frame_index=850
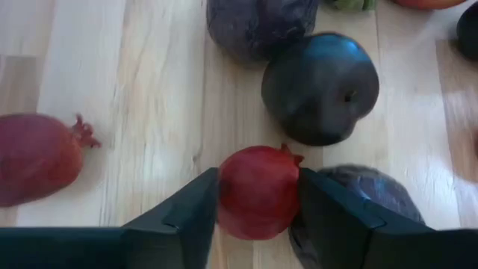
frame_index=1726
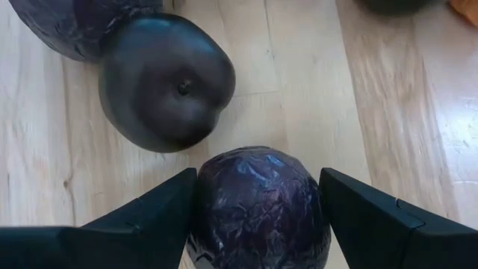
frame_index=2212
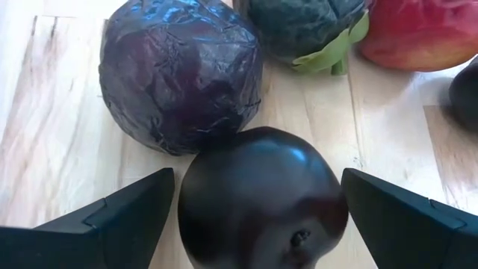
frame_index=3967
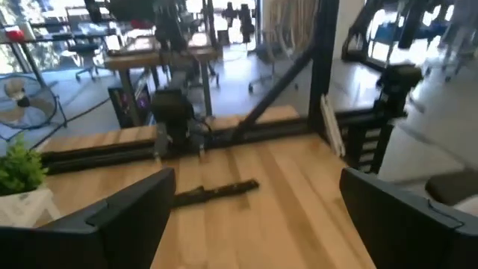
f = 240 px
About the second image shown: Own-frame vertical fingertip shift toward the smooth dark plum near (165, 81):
up
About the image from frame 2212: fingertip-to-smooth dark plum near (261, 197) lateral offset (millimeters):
4 left
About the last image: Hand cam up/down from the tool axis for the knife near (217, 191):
down
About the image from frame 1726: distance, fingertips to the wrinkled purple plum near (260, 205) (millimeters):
28
